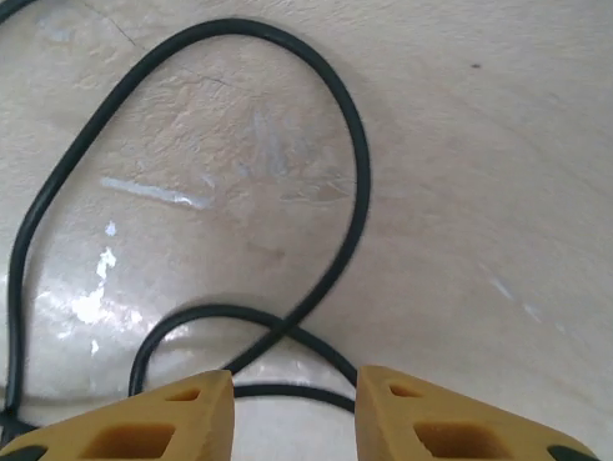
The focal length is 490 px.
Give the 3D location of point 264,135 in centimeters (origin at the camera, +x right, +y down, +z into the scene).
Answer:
(-0.9, -2.1, 10.8)

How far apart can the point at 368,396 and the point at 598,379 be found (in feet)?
0.235

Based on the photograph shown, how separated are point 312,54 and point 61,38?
5.5 cm

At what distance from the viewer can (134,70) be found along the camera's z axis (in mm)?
104

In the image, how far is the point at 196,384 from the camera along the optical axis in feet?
0.279

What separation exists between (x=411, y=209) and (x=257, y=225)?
0.035 m

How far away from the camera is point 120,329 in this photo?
0.386 feet

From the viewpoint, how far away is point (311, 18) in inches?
4.06

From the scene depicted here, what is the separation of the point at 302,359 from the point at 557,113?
0.080 m

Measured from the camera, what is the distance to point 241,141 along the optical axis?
0.356ft

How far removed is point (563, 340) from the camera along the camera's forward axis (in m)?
0.119

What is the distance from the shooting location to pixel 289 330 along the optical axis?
117mm

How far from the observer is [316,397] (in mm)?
121

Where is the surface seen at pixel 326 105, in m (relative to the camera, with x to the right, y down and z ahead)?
(0.004, -0.027, 0.107)

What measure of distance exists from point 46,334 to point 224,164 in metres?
0.061

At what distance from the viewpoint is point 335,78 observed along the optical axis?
10.4 cm

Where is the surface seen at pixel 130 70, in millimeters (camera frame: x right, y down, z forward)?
(-38, -35, 104)

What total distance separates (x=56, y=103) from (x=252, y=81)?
44 millimetres
